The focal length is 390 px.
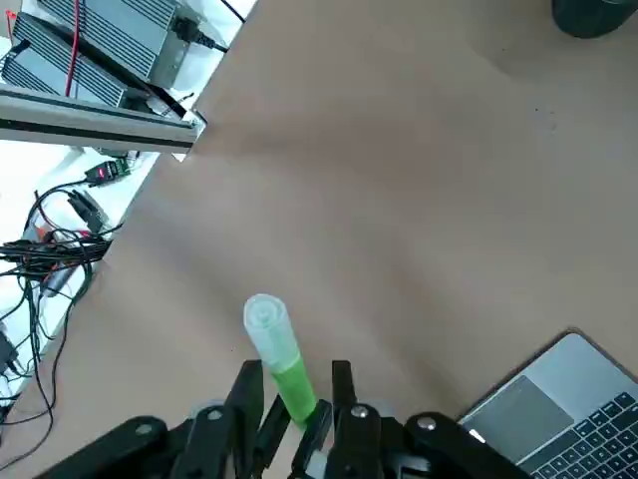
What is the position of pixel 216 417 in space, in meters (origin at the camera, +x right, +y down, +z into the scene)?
(-0.029, 0.050, 0.108)

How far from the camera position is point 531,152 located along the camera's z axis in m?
0.466

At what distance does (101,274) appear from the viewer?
0.723 meters

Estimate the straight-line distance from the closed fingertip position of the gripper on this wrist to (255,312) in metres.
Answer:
0.042

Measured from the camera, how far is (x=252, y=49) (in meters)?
0.559

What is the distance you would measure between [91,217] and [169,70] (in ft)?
1.027

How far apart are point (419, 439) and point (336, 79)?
509 millimetres

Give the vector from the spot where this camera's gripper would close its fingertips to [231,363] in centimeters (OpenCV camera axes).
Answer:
(-14.3, 15.5, 50.3)

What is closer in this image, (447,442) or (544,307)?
(447,442)

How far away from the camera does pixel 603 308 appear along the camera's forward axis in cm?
46.8

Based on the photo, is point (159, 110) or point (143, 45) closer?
point (143, 45)

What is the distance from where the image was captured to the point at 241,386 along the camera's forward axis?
130mm

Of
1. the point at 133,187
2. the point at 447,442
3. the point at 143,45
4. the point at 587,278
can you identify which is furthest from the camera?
the point at 133,187

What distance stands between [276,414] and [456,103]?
1.373ft

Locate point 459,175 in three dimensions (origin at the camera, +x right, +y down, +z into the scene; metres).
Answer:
(0.179, -0.085, 0.497)

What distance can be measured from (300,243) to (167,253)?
9.76 inches

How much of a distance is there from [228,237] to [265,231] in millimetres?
67

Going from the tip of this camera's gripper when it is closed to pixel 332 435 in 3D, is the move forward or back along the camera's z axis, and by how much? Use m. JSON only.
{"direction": "forward", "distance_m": 0.089}

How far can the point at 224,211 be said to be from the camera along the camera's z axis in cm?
61.5

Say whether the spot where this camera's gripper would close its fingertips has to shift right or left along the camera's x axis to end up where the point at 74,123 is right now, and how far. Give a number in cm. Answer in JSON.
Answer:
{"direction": "left", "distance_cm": 25.3}

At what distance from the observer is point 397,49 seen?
496 mm

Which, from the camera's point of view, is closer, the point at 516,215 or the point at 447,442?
the point at 447,442

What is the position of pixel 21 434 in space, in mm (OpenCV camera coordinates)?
(-680, 440, 874)

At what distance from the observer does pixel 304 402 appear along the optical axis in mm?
144

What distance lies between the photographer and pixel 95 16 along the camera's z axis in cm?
58.2

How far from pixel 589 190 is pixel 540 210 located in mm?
56

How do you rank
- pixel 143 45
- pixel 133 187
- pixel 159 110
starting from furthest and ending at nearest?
pixel 133 187, pixel 159 110, pixel 143 45
